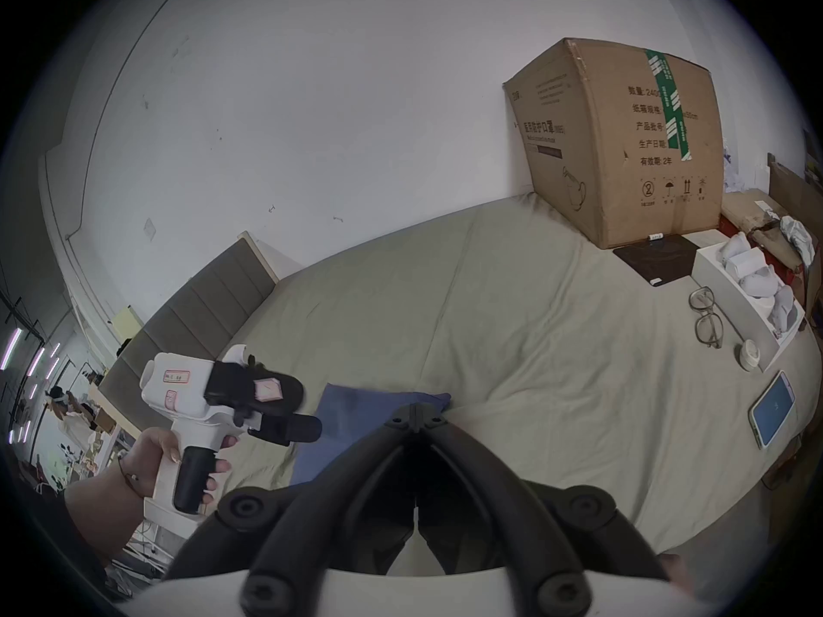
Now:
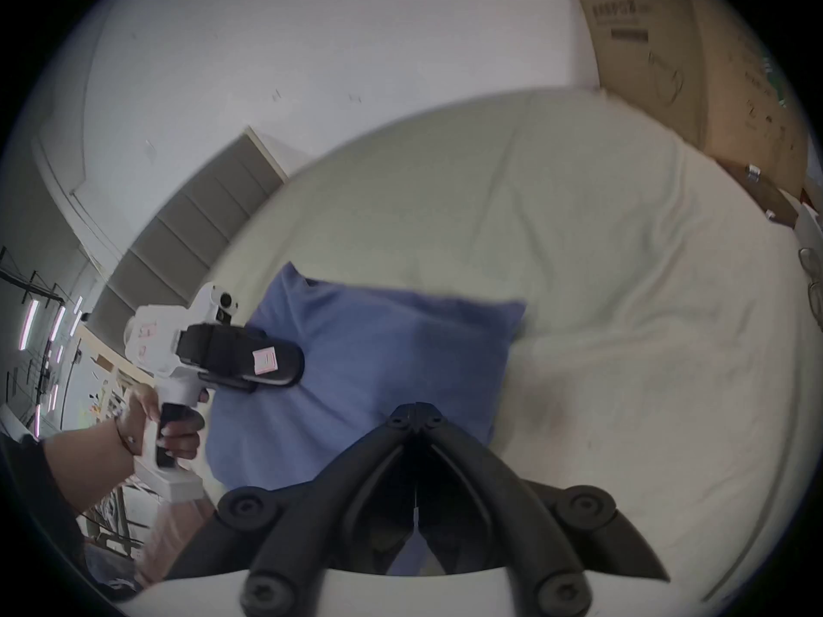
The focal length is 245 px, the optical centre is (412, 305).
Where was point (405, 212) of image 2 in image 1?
[386, 340]
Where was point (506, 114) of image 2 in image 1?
[454, 242]
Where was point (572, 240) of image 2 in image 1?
[479, 355]
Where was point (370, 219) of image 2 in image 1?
[364, 343]
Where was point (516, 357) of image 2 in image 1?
[446, 419]
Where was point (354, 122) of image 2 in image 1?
[337, 238]
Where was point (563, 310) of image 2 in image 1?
[469, 395]
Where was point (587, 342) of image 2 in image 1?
[481, 409]
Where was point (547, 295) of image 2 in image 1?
[462, 388]
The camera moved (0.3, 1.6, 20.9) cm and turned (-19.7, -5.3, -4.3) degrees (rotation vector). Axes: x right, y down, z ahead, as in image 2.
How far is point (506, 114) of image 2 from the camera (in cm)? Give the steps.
Same point in image 1: (454, 242)
Lens distortion: too large to triangulate
Depth by eye ≈ 44.2 cm
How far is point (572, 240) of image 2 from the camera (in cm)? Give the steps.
Same point in image 1: (479, 355)
Lens distortion: too large to triangulate
Depth by eye ≈ 18.7 cm
